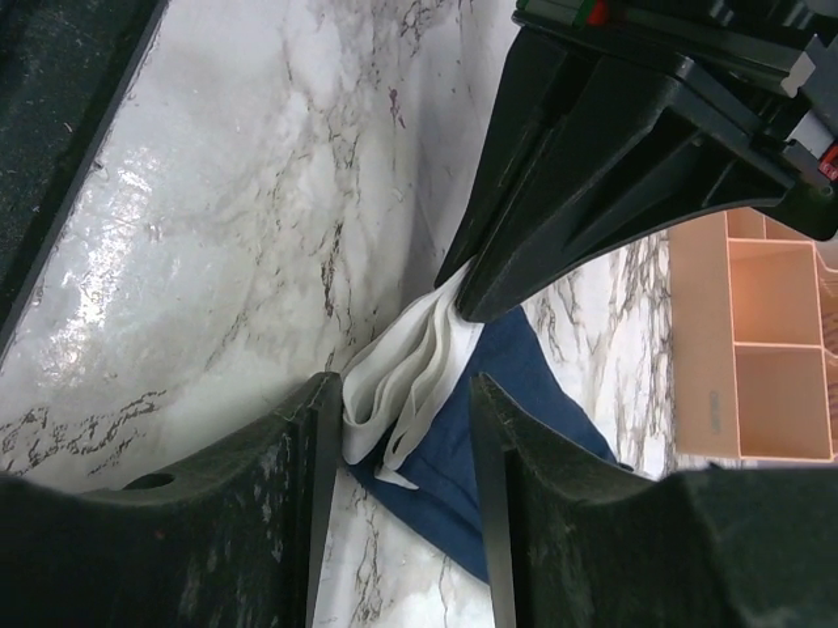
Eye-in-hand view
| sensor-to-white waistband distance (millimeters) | 153 |
